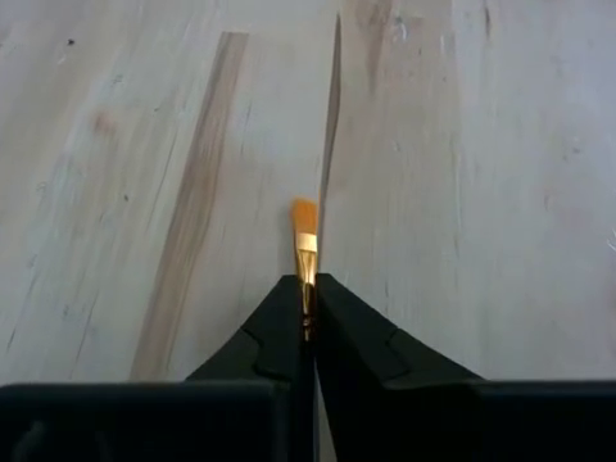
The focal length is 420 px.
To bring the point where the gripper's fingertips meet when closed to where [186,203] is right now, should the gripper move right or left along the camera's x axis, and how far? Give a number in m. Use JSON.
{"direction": "left", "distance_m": 0.040}

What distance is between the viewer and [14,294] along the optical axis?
0.114 m

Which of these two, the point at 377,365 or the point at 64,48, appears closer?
the point at 377,365

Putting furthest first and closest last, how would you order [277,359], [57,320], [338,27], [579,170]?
1. [338,27]
2. [579,170]
3. [57,320]
4. [277,359]

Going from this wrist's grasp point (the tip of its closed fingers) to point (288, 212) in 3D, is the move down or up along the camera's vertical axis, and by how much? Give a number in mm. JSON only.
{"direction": "up", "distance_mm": 24}

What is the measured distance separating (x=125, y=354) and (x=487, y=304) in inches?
3.88

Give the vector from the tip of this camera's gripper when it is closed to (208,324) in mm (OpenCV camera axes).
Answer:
(-29, 7, 3)

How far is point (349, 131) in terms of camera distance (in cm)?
14.0

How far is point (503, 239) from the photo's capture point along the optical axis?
0.125m

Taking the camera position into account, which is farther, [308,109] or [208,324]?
[308,109]

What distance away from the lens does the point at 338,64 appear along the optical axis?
153 millimetres

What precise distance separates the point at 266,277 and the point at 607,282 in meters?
0.094

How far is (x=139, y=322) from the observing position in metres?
0.112

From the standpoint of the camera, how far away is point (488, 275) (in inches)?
4.72

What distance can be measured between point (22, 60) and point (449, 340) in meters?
0.180

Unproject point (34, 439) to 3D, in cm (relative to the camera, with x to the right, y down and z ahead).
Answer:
(-2.2, 1.7, 3.2)

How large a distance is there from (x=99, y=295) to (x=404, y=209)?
9.3 cm

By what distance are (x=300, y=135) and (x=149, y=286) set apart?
6.8 centimetres

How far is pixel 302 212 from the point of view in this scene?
12.5cm

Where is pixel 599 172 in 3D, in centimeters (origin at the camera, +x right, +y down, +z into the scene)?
(9.0, -1.8, 13.5)

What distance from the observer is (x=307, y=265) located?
117mm

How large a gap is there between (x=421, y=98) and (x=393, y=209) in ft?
0.149

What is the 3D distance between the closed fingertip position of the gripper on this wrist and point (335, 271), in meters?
0.013

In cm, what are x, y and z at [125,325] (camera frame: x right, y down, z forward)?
(-5.1, 2.6, 11.2)

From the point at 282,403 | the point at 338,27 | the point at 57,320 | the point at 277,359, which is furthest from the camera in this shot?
the point at 338,27

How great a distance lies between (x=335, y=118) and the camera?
14.2 cm
